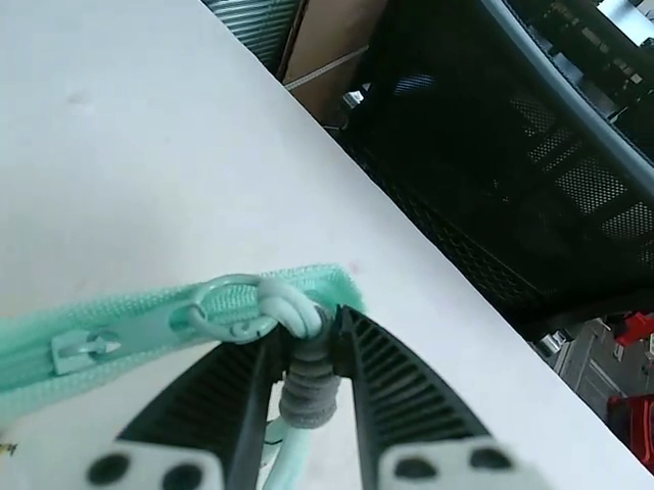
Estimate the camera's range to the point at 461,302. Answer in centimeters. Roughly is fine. 47 centimeters.
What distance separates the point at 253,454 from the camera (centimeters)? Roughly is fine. 10 centimeters.
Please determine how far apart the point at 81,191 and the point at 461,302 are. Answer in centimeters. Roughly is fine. 35 centimeters.
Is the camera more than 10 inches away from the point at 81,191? Yes.
